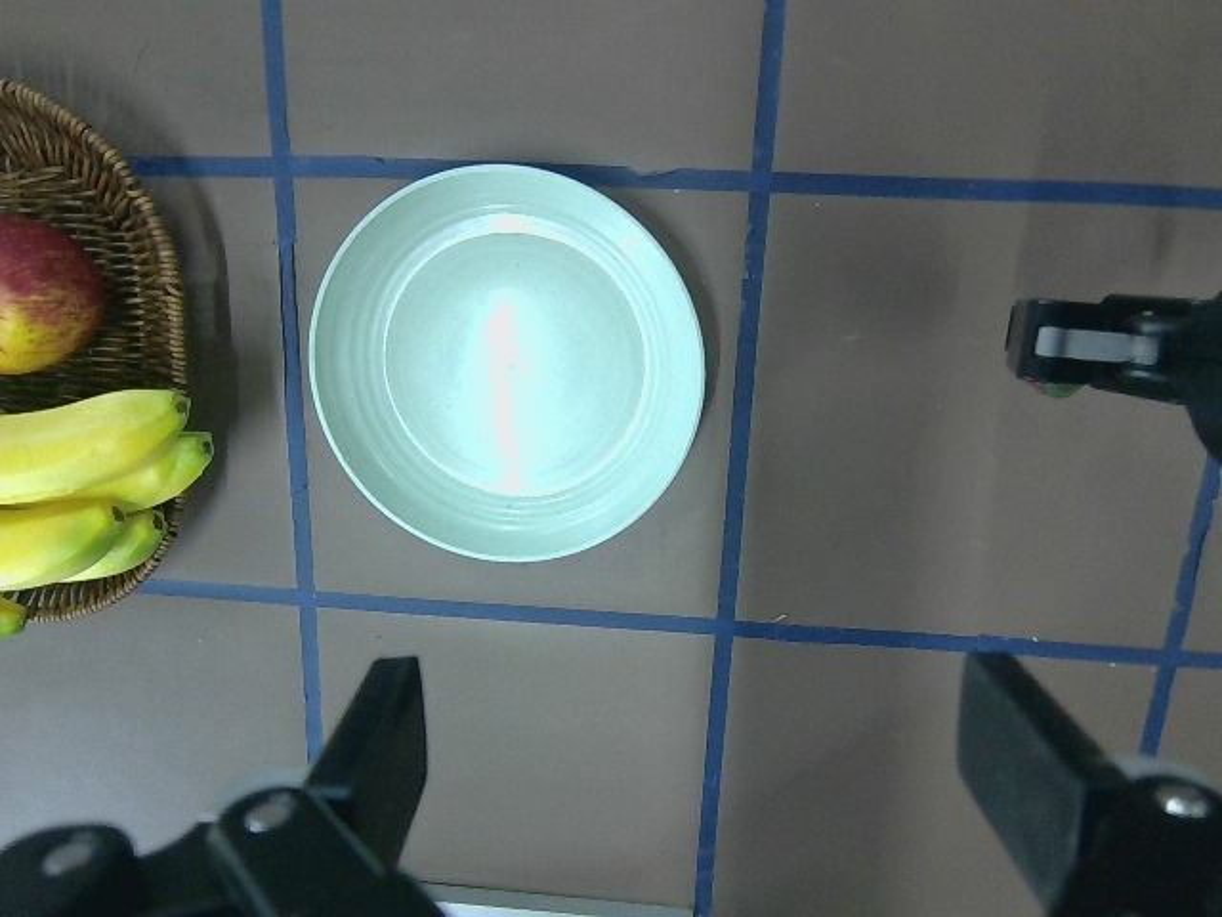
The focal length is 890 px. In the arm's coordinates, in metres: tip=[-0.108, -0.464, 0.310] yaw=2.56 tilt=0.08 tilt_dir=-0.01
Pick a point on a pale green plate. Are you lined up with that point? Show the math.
Pale green plate: at (506, 354)
Spot straight below the gripper: (700, 389)
Offset right in the image ≈ -0.098 m
Offset up in the image ≈ 0.017 m
Image right, in the arm's axes = (cos(yaw), sin(yaw)) = (cos(2.56), sin(2.56)) = (-0.836, 0.549)
Image up, in the arm's axes = (-sin(yaw), cos(yaw)) = (-0.549, -0.836)
Move = offset right * image right + offset up * image up = -0.098 * (-0.836, 0.549) + 0.017 * (-0.549, -0.836) = (0.073, -0.068) m
Target = tip + move = (-0.108, -0.464) + (0.073, -0.068) = (-0.035, -0.532) m
Distance to move = sqrt(0.073^2 + (-0.068)^2) = 0.100 m
Lined up (within 0.02 m)? 0.100 >= 0.02, so no
